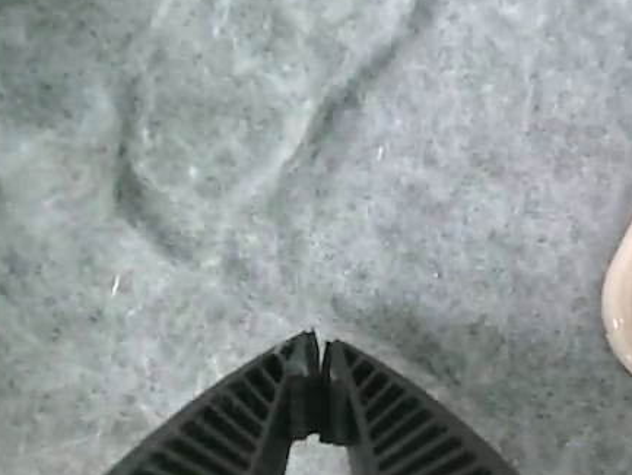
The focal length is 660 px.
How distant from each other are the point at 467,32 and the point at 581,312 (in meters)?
0.07

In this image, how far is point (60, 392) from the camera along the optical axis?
144 millimetres

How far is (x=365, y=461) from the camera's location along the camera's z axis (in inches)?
3.76

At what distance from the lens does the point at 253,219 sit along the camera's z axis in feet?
0.47

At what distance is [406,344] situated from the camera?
0.458ft

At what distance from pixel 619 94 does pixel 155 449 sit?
4.57 inches

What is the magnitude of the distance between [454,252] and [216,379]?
0.06 m

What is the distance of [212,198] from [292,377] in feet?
0.16

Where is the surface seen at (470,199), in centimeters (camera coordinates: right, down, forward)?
(3.3, -0.8, 14.1)

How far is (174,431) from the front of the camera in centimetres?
9.5

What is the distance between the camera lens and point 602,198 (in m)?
0.14

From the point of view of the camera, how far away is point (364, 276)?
14.2 cm

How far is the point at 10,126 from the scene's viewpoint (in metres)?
0.15

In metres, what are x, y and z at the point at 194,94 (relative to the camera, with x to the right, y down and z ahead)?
(-0.027, -0.032, 0.148)

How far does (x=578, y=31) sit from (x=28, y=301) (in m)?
0.13

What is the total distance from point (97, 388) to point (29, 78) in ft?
0.23

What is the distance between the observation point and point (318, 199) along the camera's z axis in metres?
0.14

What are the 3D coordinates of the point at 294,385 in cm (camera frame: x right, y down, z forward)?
(-0.4, 2.5, 11.2)
